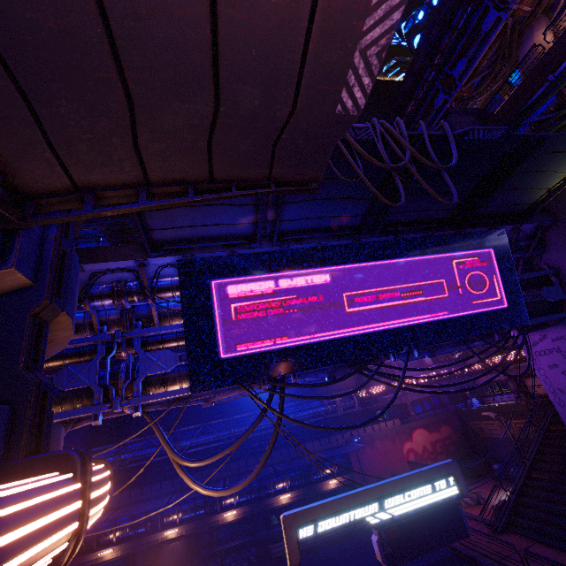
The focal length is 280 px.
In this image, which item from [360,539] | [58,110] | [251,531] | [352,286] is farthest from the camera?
[251,531]

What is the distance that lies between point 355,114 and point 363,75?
0.44m

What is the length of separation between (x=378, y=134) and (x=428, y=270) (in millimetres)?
6483

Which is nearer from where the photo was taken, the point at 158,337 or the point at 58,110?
the point at 58,110

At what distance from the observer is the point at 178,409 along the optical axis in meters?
38.3

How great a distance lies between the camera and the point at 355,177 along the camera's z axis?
9047 mm

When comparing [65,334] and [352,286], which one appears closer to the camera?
[65,334]

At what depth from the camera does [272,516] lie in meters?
26.4

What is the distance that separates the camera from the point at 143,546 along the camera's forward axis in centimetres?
2350

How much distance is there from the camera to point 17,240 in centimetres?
349

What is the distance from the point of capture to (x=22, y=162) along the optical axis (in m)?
3.14

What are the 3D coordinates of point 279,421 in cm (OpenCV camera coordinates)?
(-13, 447, 914)

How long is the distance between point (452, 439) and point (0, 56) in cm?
4070

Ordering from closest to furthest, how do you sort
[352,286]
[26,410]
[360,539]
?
[26,410] < [352,286] < [360,539]

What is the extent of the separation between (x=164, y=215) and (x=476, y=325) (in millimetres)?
12541

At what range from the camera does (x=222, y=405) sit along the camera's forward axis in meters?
47.9

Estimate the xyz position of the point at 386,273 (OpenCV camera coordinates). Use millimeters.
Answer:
(4047, -365, 11117)

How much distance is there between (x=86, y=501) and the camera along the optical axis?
297cm

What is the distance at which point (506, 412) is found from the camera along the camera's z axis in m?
26.8

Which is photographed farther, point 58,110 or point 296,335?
point 296,335

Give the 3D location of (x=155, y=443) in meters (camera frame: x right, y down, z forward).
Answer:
(-11.57, 14.53, 25.62)

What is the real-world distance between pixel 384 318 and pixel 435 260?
3500 mm

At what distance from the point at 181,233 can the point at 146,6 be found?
24.5ft
